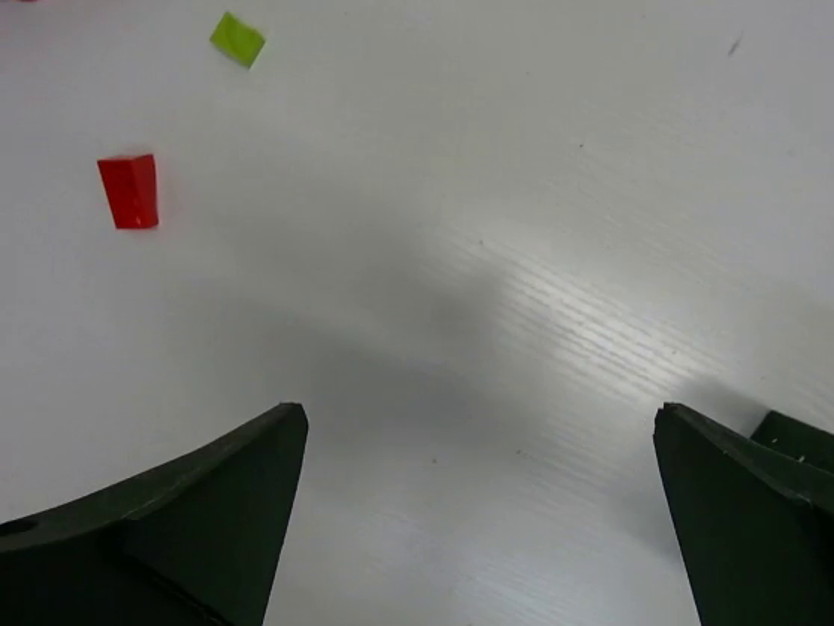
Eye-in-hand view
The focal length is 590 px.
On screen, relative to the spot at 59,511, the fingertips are higher.
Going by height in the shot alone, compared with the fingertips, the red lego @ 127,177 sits higher.
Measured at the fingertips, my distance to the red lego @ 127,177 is 0.215 meters.
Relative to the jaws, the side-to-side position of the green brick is 0.111 meters left.
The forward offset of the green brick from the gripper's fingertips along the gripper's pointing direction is 0.195 meters.
